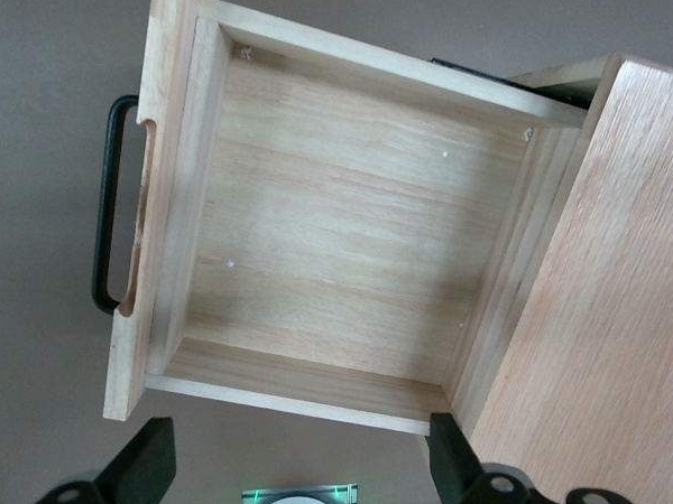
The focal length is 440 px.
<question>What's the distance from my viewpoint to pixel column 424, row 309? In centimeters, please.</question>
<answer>41.8 centimeters</answer>
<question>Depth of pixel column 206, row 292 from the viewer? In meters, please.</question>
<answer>0.395 meters</answer>
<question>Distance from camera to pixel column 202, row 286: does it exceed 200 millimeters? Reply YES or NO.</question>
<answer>YES</answer>
